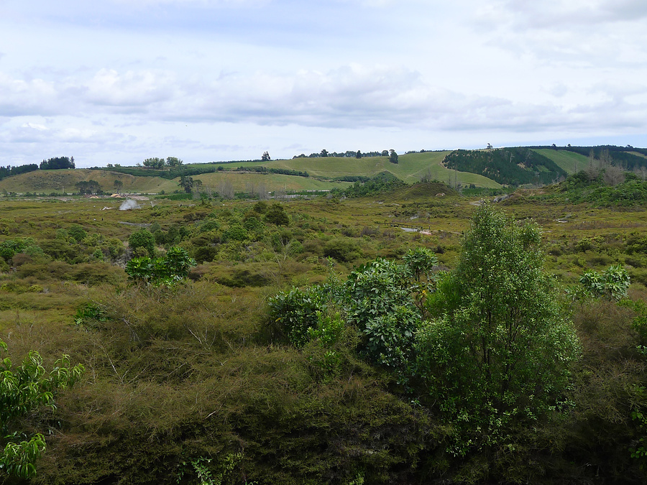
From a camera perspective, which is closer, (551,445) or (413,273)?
(551,445)

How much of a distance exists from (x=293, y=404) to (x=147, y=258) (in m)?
8.68

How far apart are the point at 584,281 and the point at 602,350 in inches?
246

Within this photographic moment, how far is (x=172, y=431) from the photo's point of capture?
33.4 ft

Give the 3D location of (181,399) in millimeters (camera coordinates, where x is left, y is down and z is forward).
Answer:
(3058, 3411, 10739)

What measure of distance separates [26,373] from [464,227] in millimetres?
61066

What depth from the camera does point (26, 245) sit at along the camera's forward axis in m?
36.3

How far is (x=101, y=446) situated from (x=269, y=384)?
349 cm

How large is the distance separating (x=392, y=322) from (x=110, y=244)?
36.4 metres

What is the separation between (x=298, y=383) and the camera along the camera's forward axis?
11.3m

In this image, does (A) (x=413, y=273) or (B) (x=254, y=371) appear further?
(A) (x=413, y=273)

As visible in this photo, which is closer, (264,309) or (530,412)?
(530,412)

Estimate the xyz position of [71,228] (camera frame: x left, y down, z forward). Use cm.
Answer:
(2444, -140, 4913)

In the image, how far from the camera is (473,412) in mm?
11382

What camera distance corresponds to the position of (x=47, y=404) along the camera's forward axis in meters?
8.83

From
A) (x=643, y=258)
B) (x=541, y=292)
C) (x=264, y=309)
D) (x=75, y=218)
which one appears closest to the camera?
(x=541, y=292)

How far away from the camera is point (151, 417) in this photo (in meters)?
10.1

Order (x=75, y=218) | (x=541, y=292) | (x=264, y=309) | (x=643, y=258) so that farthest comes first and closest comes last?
(x=75, y=218) > (x=643, y=258) > (x=264, y=309) > (x=541, y=292)

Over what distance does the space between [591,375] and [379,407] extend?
5.43 m

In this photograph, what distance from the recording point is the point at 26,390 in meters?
7.76

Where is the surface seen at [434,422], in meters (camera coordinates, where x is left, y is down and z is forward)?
(-2.74, 4.44, 11.61)

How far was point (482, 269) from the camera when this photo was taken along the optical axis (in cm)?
1121

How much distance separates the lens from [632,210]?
70.3m
